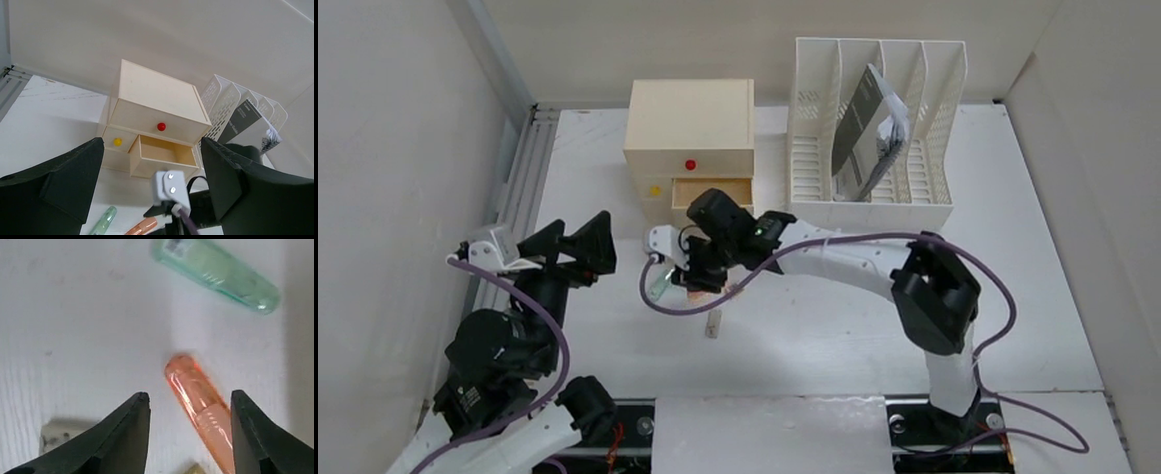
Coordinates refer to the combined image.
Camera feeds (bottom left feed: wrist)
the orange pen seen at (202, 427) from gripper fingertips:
99mm
